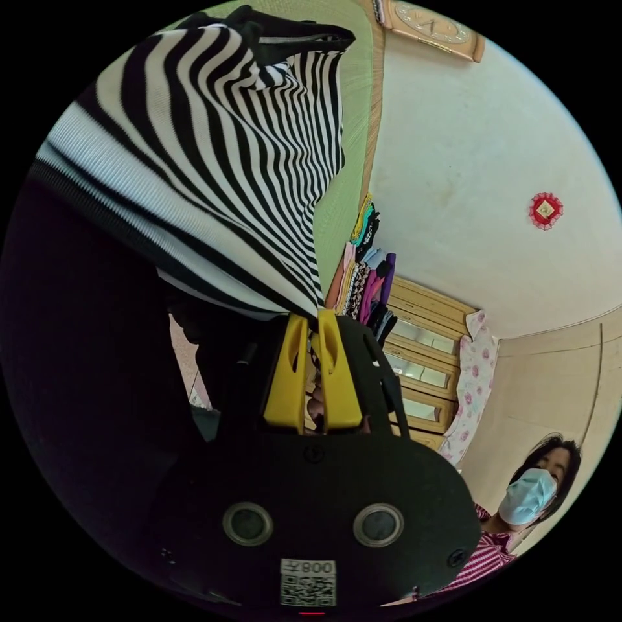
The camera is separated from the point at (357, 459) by four centimetres.
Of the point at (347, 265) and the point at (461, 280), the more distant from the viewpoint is the point at (461, 280).
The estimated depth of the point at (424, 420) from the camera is one hundred fifty-nine centimetres.
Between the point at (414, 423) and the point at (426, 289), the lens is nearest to the point at (414, 423).
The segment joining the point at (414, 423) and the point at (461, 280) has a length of one hundred sixty-three centimetres.
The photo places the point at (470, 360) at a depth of one hundred sixty-three centimetres.
